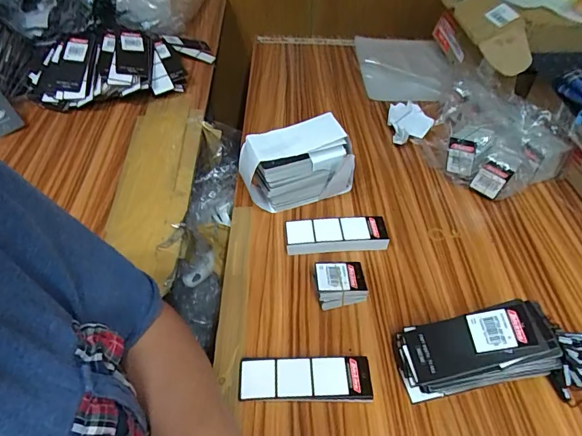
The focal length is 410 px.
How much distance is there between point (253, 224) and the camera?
51.6cm

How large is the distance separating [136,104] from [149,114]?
0.129 ft

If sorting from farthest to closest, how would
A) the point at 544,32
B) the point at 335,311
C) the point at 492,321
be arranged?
the point at 544,32, the point at 335,311, the point at 492,321

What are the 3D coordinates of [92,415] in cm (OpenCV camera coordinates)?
(-10.2, 10.1, 20.8)

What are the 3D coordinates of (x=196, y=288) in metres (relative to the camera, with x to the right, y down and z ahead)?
(-0.137, 0.102, 0.589)

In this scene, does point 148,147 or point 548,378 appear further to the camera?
point 148,147

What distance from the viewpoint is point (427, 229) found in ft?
1.660

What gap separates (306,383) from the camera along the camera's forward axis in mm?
368

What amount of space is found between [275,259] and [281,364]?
0.424ft

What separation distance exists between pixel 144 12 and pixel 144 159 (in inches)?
15.58

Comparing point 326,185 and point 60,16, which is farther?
point 60,16

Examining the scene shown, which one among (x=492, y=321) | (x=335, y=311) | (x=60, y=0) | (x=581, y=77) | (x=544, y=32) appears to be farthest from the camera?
(x=60, y=0)

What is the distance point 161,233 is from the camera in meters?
0.500

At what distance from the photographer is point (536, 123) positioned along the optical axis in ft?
1.842

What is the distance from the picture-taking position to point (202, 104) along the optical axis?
71.0 cm

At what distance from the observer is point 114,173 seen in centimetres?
59.0

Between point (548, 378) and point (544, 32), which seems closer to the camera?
point (548, 378)

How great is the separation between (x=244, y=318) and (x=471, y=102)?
17.61 inches

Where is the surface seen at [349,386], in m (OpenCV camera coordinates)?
(0.054, 0.154, 0.371)

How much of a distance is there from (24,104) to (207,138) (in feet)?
1.010

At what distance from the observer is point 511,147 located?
1.758ft

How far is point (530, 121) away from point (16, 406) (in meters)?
0.633

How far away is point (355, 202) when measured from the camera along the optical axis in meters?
0.571
